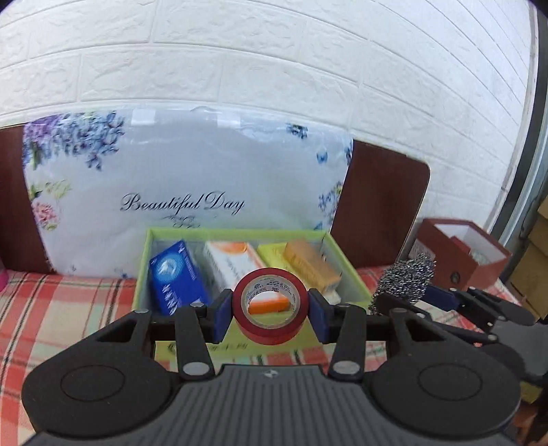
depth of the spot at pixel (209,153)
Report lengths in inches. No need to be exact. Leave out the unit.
12

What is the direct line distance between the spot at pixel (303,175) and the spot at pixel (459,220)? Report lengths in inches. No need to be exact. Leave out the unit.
21

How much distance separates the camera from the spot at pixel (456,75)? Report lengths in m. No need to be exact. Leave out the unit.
0.34

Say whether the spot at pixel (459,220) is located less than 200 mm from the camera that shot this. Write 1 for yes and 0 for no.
0

